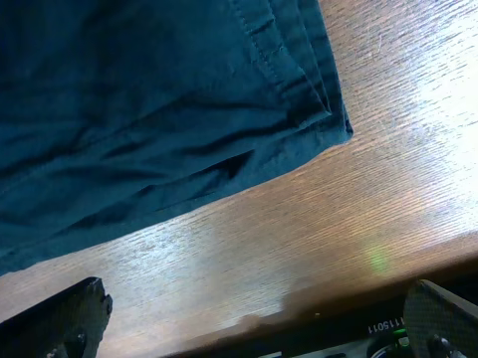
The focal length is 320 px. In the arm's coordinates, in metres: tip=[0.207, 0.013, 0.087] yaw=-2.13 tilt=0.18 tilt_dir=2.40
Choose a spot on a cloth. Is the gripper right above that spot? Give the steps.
Cloth: at (131, 107)
Going straight down, the gripper lands at: (262, 145)
Error right in the image ≈ -0.068 m
Error up in the image ≈ 0.018 m
Image right, in the arm's axes = (cos(yaw), sin(yaw)) = (cos(-2.13), sin(-2.13)) = (-0.531, -0.848)
Image up, in the arm's axes = (-sin(yaw), cos(yaw)) = (0.848, -0.531)
Move = error right · image right + error up · image up = -0.068 · (-0.531, -0.848) + 0.018 · (0.848, -0.531) = (0.051, 0.048) m
Target = tip + move = (0.207, 0.013) + (0.051, 0.048) = (0.258, 0.061) m
Distance to move = √(0.051² + 0.048²) = 0.070 m
Lined up (within 0.02 m)? 0.070 ≥ 0.02, so no
